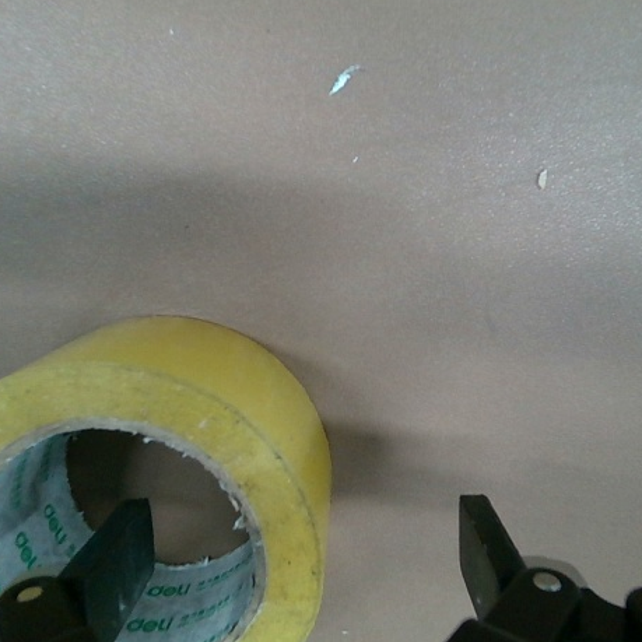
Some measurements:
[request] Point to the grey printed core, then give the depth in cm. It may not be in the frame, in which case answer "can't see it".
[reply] <196, 599>, 17.2 centimeters
